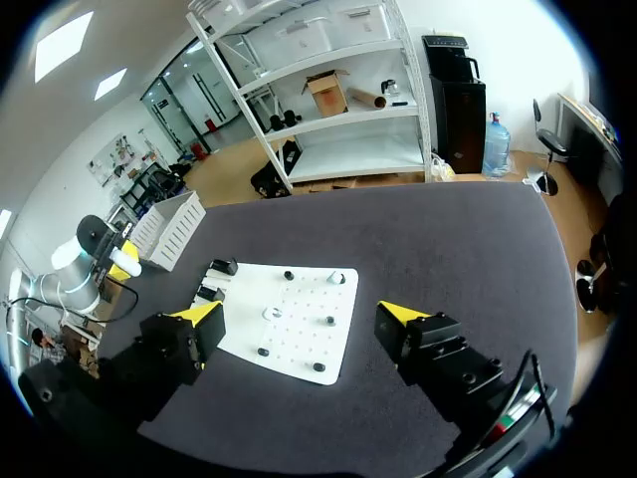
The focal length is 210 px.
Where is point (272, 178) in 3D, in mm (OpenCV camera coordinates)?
(-298, -471, 1804)

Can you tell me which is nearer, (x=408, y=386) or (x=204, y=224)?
(x=408, y=386)

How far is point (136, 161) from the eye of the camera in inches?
120.55

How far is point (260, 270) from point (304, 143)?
184.2cm

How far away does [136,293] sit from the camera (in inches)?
18.67

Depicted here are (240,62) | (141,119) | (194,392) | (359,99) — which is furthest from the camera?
(141,119)

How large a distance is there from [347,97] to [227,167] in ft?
7.20

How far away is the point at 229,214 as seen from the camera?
1.724 feet

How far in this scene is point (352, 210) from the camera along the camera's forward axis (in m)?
0.37

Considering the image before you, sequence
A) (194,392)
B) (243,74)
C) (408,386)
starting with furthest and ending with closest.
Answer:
(243,74) → (194,392) → (408,386)

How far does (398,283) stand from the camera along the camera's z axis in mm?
252

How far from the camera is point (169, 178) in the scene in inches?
89.30

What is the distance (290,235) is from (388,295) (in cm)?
20.9

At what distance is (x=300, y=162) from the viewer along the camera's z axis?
1.82m

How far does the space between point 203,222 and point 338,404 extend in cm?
55.4

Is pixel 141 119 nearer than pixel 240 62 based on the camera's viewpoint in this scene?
No

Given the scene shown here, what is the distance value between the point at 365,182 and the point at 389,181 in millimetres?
188

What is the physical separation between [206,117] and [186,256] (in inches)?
159.19

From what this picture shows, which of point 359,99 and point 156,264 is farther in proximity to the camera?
point 359,99

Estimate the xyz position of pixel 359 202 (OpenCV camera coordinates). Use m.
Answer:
(0.098, -0.054, 0.374)

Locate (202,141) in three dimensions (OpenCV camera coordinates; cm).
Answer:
(-220.2, -192.3, 380.6)

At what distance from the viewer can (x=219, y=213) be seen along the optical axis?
1.806 feet

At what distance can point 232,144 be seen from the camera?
146.21 inches
